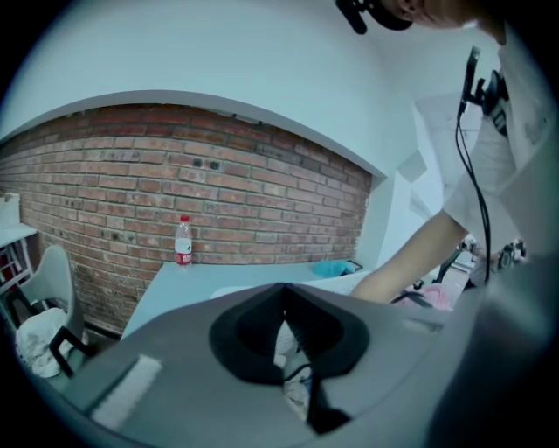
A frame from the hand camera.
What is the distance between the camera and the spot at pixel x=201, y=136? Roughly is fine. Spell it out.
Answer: four hundred forty-six millimetres
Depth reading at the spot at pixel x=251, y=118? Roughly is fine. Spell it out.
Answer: four hundred ninety-four millimetres
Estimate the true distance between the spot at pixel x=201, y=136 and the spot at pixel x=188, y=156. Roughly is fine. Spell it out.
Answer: ninety-seven millimetres
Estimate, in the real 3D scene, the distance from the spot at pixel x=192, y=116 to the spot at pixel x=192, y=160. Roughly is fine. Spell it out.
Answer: one hundred ninety-seven millimetres
